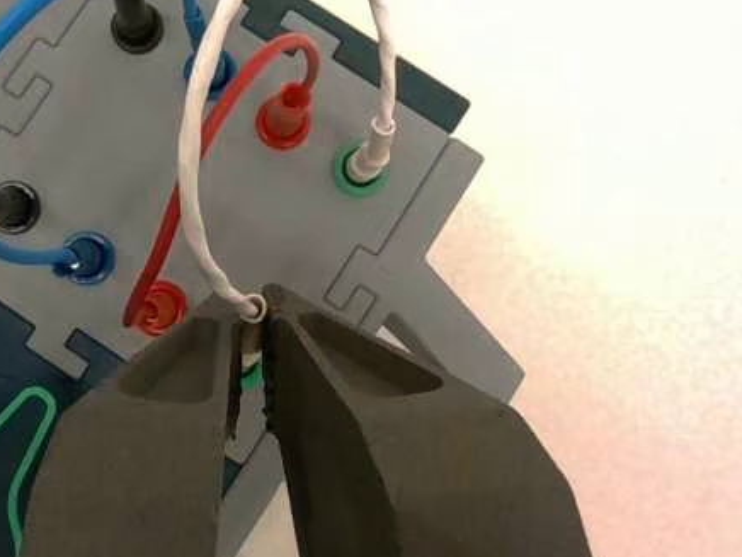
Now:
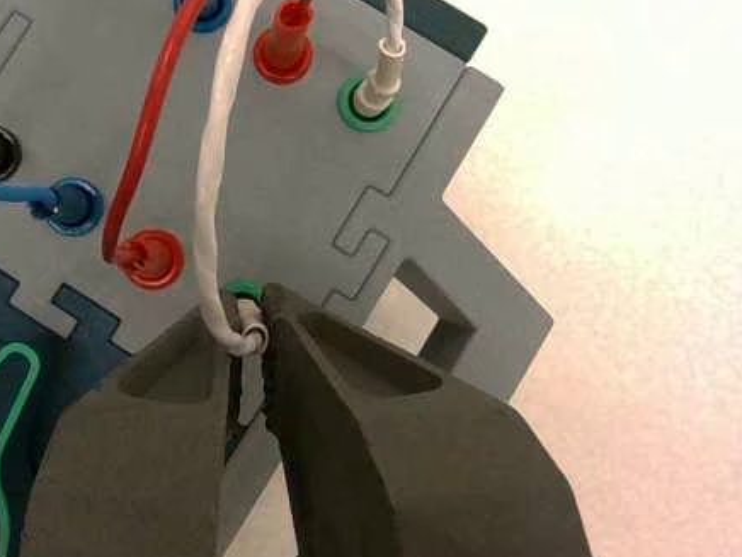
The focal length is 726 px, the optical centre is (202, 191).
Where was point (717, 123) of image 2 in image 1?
[686, 180]
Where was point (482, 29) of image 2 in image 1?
[465, 103]
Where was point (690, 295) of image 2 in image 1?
[658, 342]
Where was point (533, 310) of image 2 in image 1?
[506, 364]
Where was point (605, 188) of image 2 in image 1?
[580, 238]
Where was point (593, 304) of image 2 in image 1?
[567, 348]
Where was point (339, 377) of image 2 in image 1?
on the gripper
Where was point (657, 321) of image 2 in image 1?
[627, 365]
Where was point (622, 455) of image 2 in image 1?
[591, 492]
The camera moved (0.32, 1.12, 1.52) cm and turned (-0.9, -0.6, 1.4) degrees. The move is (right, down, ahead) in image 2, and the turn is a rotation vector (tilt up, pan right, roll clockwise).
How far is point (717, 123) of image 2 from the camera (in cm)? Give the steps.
Match in image 1: (686, 180)
Lens distortion: small
Corrected for the turn = (686, 180) rotated by (0.9, 0.6, -1.4) degrees = (697, 156)
Parallax in y = 156 − 123 = 33 px
Pixels from centre = 156 − 191 = -35 px
Depth = (focal length × move down − pixels from centre × move ahead) ÷ parallax = (726 × 1.12 − (-35) × 1.52) ÷ 33 = (813.12 − (-53.2)) ÷ 33 = 866.32 ÷ 33 = 26.3 cm
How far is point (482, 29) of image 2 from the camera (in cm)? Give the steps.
Match in image 1: (465, 103)
Lens distortion: small
Corrected for the turn = (465, 103) rotated by (0.9, 0.6, -1.4) degrees = (472, 85)
Parallax in y = 85 − 29 = 56 px
Pixels from centre = 85 − 191 = -106 px
Depth = (focal length × move down − pixels from centre × move ahead) ÷ parallax = (726 × 1.12 − (-106) × 1.52) ÷ 56 = (813.12 − (-161.12)) ÷ 56 = 974.24 ÷ 56 = 17.4 cm
